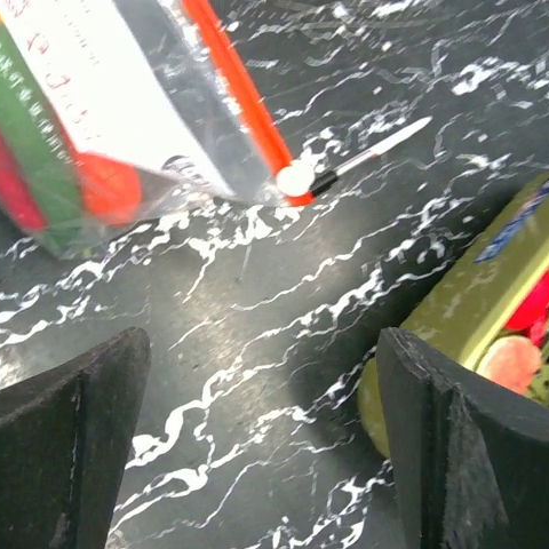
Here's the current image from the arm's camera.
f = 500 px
**Question:** Which side of the fingers is the long green pepper on, and how far over?
Options: 12.2 centimeters left | 12.2 centimeters right
**Answer:** 12.2 centimeters left

**Question:** how far till the fingertips are even with the long green pepper
Options: 6.5 centimeters | 13.9 centimeters
**Answer:** 13.9 centimeters

